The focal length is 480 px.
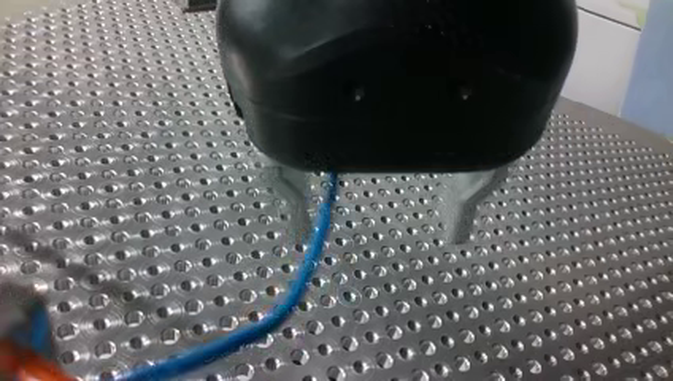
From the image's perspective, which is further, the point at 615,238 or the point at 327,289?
the point at 615,238

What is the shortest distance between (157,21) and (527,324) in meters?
0.44

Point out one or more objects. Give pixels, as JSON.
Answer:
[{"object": "cable", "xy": [313, 254]}]

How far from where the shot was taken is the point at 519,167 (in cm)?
44.9

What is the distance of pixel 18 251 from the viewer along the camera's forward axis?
247 millimetres

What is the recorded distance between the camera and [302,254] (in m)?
0.29

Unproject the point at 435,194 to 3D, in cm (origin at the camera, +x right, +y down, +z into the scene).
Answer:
(7.5, -0.5, 38.0)

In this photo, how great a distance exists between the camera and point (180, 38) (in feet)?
1.56

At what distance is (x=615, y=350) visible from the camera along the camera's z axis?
299mm

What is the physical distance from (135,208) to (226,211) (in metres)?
0.05

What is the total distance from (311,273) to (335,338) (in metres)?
0.04

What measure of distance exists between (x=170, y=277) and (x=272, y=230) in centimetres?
6.9

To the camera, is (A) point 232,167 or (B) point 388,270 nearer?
(B) point 388,270

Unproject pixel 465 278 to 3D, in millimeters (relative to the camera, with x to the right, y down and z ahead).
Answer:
(81, 50, 314)

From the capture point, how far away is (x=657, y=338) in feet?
1.04

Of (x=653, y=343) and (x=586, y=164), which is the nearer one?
(x=653, y=343)

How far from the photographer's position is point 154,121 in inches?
14.18

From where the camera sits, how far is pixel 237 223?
0.30m
